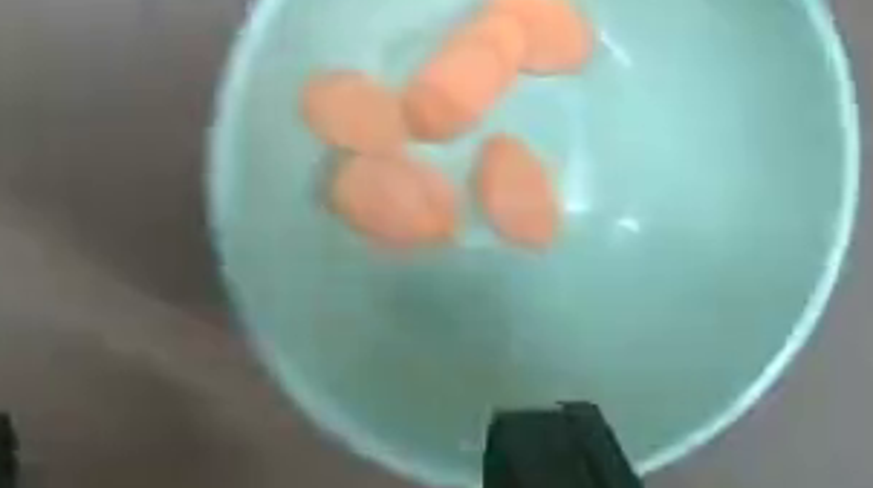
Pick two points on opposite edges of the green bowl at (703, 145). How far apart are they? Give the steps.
Actual size ~ 12.5 cm
Edges: (210, 196), (856, 122)
Size in the image = sqrt((856 - 210)**2 + (196 - 122)**2) = 650 px
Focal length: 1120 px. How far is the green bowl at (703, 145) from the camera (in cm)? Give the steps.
Distance from the camera = focal length * actual size / size in the image = 1120 * 12.5 / 650 = 21.5 cm
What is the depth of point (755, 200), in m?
0.227
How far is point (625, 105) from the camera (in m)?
0.248
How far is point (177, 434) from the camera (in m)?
0.256
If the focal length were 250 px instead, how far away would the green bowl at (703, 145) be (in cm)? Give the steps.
Distance from the camera = focal length * actual size / size in the image = 250 * 12.5 / 650 = 4.8 cm
